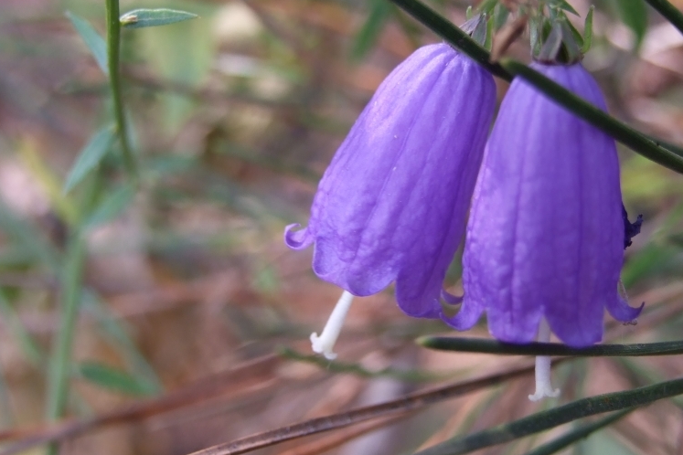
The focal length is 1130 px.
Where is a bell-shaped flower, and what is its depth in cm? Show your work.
Location: (547, 223)
Opposite edges: (538, 397), (555, 66)
Apparent size = √((555 − 538)² + (397 − 66)²) = 331 px
True size ≈ 2.6 cm
Distance = focal length × true size / apparent size = 1130 × 2.6 / 331 = 8.9 cm
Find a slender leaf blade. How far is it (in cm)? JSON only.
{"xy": [154, 17], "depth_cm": 10.3}
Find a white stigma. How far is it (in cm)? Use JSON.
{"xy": [543, 369], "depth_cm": 9.3}
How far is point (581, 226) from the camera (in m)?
0.087
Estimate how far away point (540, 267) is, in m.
0.087
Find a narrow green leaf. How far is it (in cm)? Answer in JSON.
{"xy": [592, 408], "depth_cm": 8.8}
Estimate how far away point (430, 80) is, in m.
0.096
